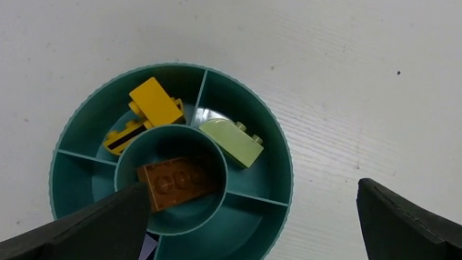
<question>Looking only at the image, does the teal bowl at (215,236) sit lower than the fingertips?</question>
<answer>Yes.</answer>
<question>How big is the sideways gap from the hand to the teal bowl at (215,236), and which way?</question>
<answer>3 centimeters left to line up with the teal bowl at (215,236).</answer>
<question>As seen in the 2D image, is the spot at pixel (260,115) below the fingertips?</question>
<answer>No.</answer>
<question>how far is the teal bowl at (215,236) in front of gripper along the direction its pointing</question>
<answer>Roughly 5 centimeters ahead of the tips.</answer>
